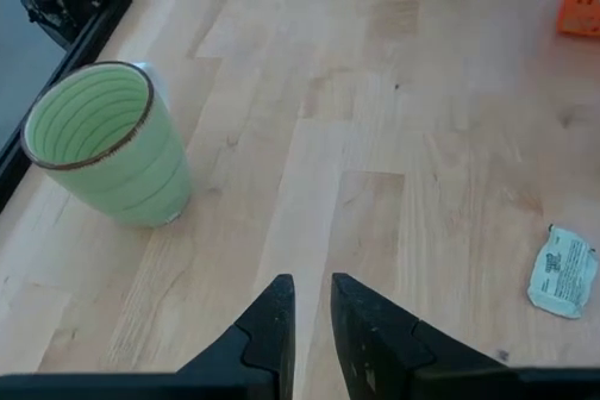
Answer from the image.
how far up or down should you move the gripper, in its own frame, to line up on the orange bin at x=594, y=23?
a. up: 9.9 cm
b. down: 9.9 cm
a. up: 9.9 cm
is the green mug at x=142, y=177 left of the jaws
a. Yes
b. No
a. Yes
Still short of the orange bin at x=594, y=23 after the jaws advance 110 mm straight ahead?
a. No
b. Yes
b. Yes
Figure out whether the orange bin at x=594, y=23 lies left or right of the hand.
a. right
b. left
a. right
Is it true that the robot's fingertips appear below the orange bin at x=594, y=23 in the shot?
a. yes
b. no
a. yes
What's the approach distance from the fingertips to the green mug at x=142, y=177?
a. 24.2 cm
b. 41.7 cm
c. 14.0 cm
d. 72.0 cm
c. 14.0 cm
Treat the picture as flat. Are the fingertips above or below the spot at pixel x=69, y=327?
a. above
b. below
a. above
